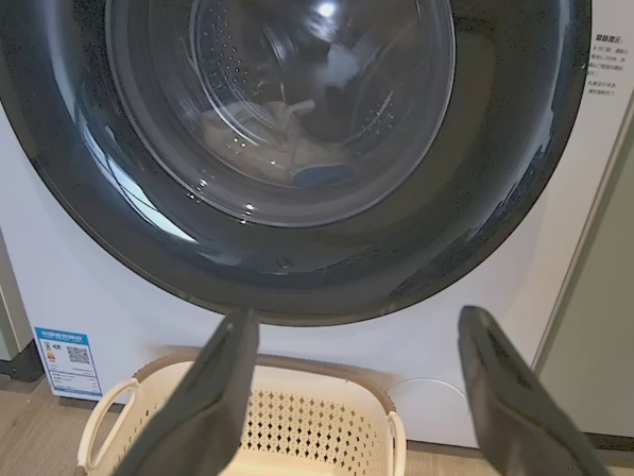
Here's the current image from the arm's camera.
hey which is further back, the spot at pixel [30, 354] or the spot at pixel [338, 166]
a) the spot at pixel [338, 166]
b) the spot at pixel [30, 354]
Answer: b
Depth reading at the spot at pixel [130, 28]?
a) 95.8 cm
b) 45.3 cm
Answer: b
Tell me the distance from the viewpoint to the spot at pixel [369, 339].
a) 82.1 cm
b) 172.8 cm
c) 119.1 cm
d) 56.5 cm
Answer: d
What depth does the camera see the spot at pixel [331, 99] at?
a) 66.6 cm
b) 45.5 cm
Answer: b
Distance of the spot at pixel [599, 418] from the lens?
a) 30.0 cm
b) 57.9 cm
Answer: b
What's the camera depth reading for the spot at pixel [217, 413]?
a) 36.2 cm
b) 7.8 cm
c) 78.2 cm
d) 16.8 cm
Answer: b
